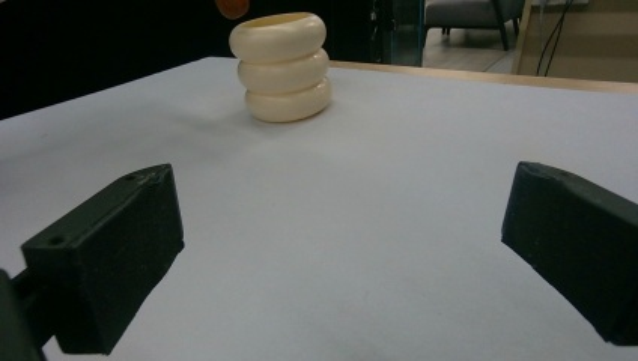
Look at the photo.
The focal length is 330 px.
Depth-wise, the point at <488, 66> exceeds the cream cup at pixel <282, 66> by 226.6 cm.
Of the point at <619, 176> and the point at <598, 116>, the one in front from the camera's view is the point at <619, 176>.
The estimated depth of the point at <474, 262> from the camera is 17.4 cm.
